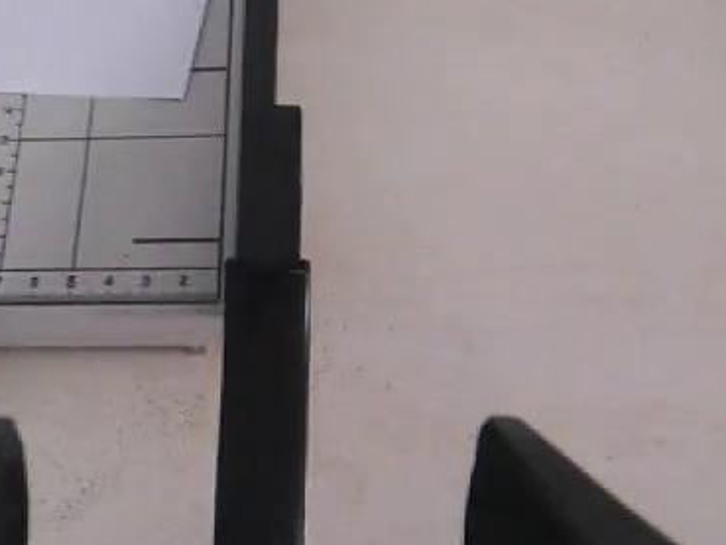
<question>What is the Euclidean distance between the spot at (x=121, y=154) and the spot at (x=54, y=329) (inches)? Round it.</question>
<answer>2 inches</answer>
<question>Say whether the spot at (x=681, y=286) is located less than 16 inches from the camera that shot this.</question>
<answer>yes</answer>
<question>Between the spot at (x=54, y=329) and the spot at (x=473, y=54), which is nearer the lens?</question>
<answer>the spot at (x=54, y=329)</answer>
